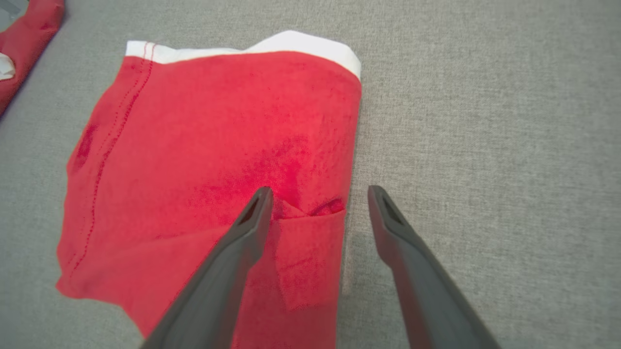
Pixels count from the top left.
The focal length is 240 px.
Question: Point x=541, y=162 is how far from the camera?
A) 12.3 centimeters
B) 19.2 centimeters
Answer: A)

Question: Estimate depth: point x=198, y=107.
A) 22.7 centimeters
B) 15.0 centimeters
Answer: B)

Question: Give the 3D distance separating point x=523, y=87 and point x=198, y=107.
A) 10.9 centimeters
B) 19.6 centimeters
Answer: B)

